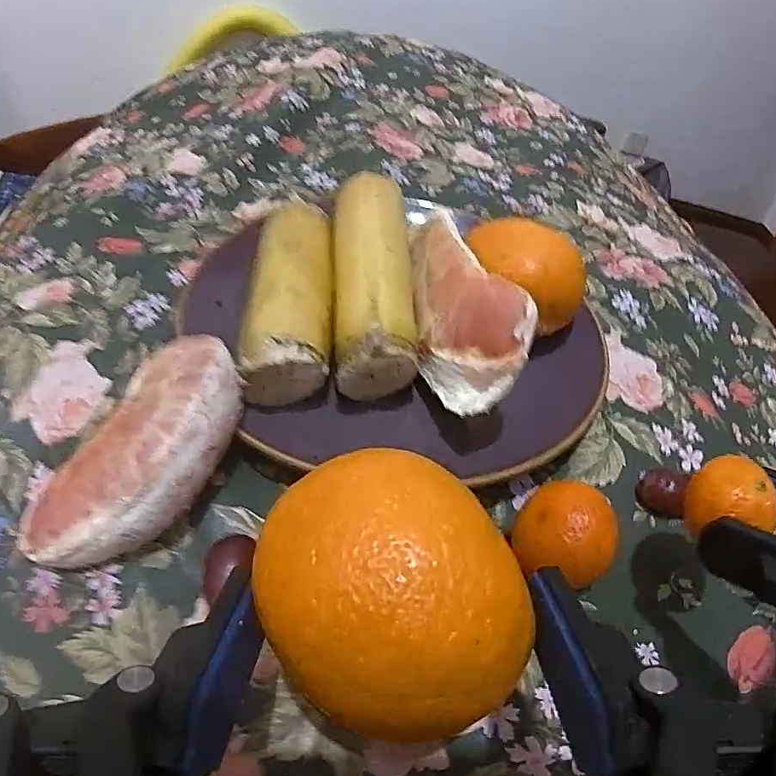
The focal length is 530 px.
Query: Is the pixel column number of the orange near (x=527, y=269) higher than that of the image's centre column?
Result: yes
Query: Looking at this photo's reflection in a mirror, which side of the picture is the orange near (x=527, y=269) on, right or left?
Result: left
